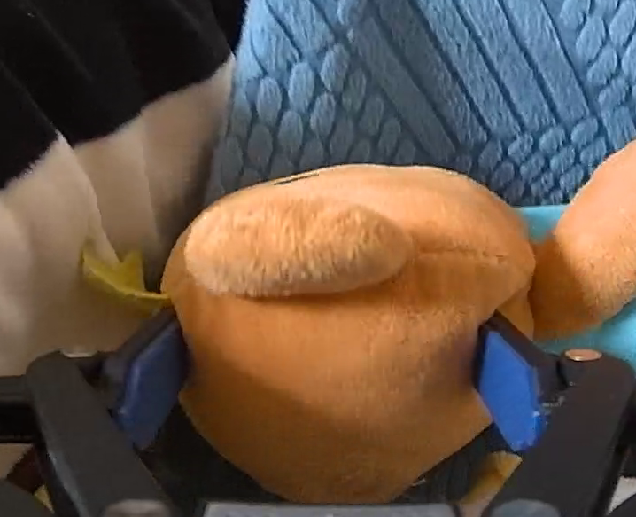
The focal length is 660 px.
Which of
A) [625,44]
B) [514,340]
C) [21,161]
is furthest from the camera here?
[625,44]

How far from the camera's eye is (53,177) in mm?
160

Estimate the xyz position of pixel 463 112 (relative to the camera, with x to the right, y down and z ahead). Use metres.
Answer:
(0.044, -0.043, 0.194)

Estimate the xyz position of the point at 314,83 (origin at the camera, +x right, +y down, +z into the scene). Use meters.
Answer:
(-0.001, -0.051, 0.190)

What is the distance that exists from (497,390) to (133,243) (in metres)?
0.119

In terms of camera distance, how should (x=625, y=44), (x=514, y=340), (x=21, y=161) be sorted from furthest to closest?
1. (x=625, y=44)
2. (x=21, y=161)
3. (x=514, y=340)

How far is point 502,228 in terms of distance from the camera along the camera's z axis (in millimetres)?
143

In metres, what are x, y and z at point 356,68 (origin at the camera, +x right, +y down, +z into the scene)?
(0.011, -0.055, 0.188)

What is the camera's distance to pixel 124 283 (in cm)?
17.7

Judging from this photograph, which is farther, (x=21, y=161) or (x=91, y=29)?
(x=91, y=29)

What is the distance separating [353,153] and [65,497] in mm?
153

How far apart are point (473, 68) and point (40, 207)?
0.412 ft

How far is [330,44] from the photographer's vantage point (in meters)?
0.184

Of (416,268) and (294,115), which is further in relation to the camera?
(294,115)

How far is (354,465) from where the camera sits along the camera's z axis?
0.447 ft

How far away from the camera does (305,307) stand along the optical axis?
0.423 ft

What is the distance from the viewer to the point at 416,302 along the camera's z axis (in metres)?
0.129

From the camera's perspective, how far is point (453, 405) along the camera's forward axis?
13.5 centimetres

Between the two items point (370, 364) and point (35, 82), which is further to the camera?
point (35, 82)

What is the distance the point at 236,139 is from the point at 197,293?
82 millimetres

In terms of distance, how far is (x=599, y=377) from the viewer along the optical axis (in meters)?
0.095

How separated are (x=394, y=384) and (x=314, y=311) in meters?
0.021

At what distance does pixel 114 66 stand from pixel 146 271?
0.205 ft
